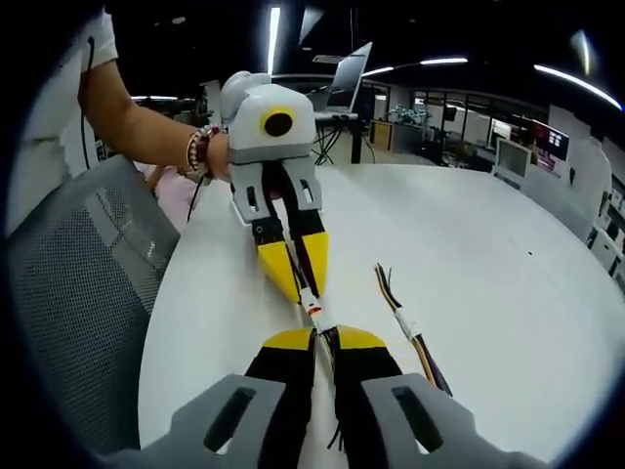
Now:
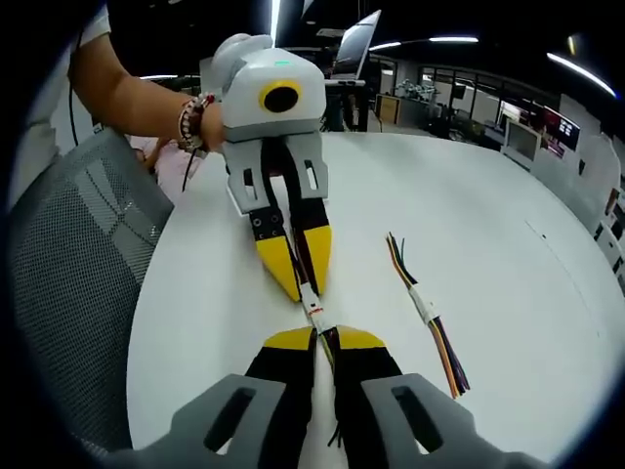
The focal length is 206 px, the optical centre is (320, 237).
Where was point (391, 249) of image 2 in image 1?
[378, 277]
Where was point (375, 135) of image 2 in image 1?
[368, 166]
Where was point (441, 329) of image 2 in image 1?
[423, 345]
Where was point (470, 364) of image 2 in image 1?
[452, 374]
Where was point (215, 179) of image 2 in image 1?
[218, 207]
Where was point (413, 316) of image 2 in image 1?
[399, 332]
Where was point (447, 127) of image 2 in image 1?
[440, 150]
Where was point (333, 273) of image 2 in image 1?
[327, 298]
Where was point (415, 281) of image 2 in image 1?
[400, 305]
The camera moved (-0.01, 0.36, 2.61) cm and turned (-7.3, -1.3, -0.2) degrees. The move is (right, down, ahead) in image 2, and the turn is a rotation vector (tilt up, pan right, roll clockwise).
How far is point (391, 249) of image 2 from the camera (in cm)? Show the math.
Same point in image 1: (378, 277)
Lens distortion: small
Corrected for the turn = (378, 277) rotated by (7.3, 1.3, 0.2) degrees = (382, 251)
Shift in x = 382 - 391 = -9 px, too small to triangulate
Depth ≈ 19.0 cm
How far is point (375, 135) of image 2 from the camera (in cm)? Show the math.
Same point in image 1: (368, 166)
Lens distortion: too large to triangulate
Depth ≈ 52.2 cm
